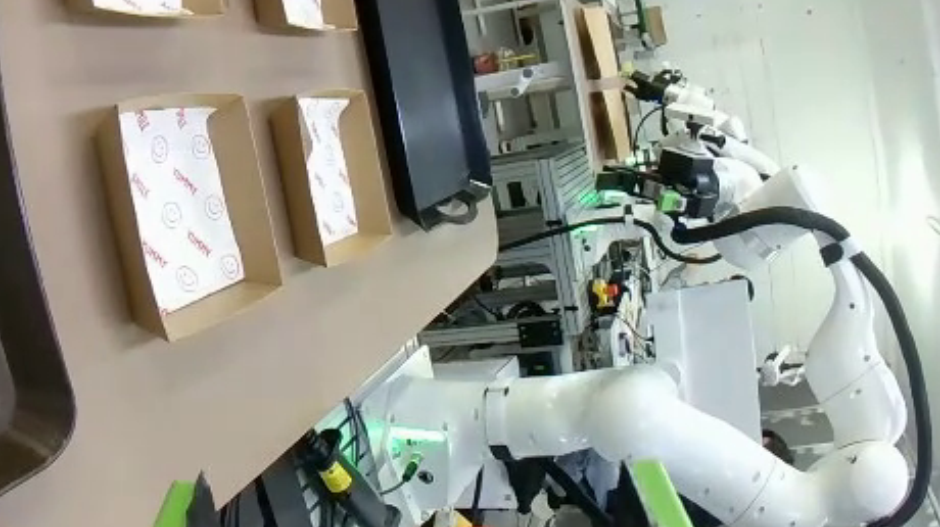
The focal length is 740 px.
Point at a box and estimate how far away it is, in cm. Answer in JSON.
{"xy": [229, 121], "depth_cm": 50.8}
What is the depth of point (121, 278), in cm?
41.8
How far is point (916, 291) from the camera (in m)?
3.75
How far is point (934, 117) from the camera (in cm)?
322.6
